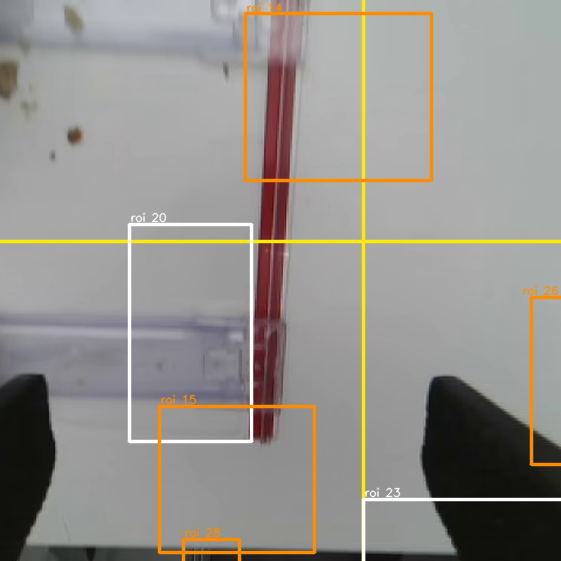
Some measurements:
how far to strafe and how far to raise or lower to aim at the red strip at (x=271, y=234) 1.3 cm to the right, 0.5 cm up
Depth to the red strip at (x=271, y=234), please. 21.7 cm
